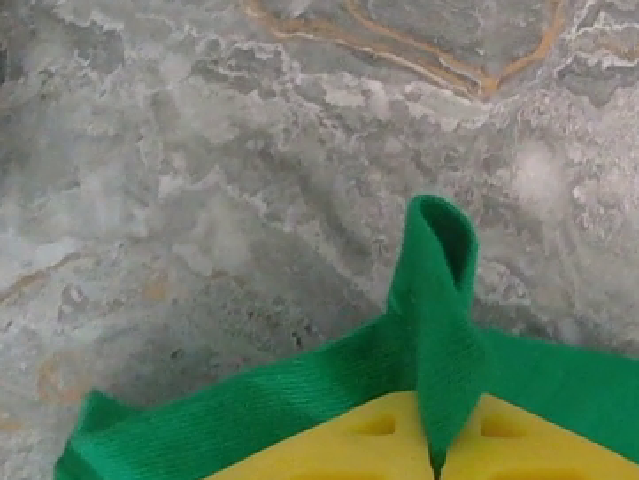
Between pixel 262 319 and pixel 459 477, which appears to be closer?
pixel 459 477

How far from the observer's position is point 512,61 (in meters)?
0.194

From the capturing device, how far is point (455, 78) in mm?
194

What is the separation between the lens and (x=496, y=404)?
0.282ft

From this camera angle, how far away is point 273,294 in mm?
199

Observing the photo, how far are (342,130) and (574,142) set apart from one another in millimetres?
69

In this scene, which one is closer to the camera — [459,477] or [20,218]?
[459,477]

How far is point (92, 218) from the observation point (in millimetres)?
197

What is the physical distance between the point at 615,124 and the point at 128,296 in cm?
14.7

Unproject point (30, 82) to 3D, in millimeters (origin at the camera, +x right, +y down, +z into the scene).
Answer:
(-76, -42, 193)

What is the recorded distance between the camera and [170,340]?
0.200 meters

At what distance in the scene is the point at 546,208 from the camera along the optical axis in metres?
0.198

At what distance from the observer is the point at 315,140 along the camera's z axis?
19.5 cm

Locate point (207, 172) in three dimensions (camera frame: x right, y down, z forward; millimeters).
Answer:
(-30, -19, 196)

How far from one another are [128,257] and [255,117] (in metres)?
0.051

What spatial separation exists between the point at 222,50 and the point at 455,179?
74 millimetres

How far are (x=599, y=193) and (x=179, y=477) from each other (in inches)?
5.36

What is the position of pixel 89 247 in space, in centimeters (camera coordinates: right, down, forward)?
(-6.1, 0.1, 19.8)

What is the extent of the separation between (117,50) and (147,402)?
96 millimetres

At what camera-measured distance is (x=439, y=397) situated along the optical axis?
8.3cm

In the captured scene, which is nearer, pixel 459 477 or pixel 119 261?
pixel 459 477
